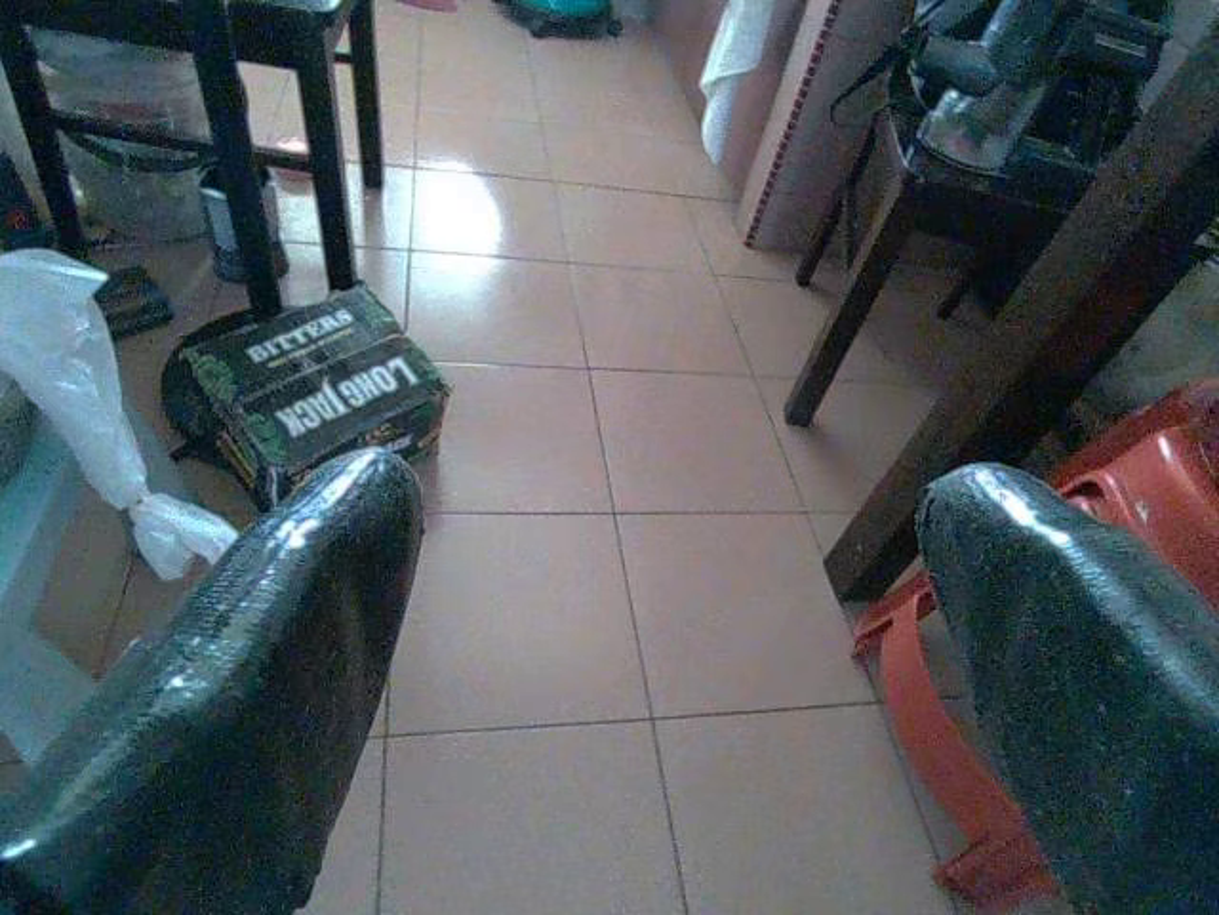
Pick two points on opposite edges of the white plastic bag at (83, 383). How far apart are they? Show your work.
Real span ≈ 27.9 cm
Endpoints: (17, 252), (181, 575)
Span in the image = √((181 - 17)² + (575 - 252)²) = 362 px
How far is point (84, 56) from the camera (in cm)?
91.3
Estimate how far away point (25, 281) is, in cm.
49.4
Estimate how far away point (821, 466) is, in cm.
111.6
